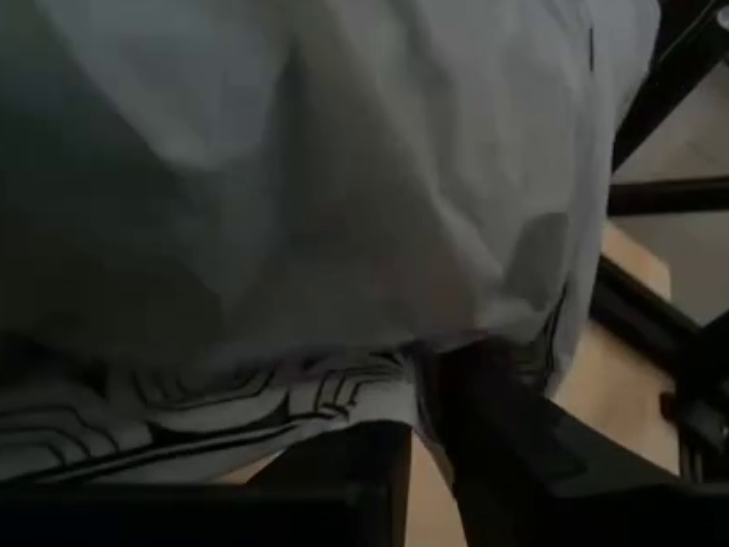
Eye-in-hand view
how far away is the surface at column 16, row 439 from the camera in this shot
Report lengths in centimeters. 8.0 cm.
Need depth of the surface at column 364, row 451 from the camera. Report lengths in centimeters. 6.5 cm.
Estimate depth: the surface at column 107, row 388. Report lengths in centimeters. 8.4 cm.
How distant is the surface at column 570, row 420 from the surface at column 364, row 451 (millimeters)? 28 mm.
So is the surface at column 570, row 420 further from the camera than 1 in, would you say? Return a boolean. True
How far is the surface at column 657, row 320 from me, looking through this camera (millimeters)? 511 mm.
